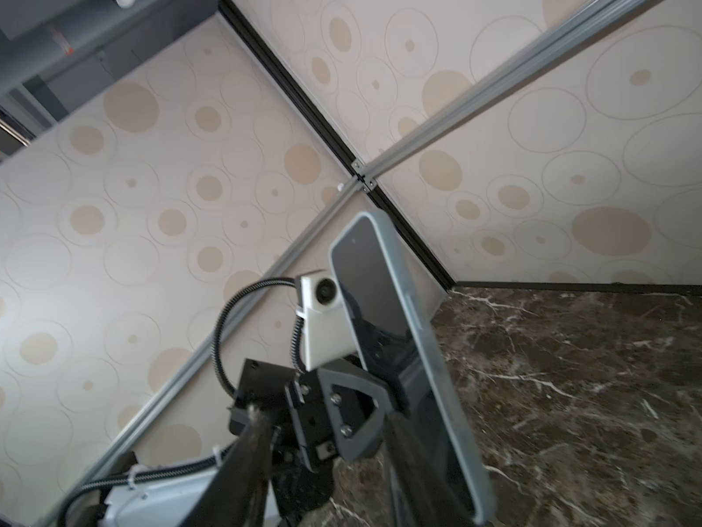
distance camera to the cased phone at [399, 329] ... 159 millimeters
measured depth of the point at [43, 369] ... 524 millimeters
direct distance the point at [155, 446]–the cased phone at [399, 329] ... 716 millimeters
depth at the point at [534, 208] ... 610 millimeters
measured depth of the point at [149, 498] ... 288 millimeters
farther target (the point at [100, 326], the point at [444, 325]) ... the point at [444, 325]
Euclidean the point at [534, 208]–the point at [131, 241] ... 837 millimeters
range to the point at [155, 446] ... 602 millimeters
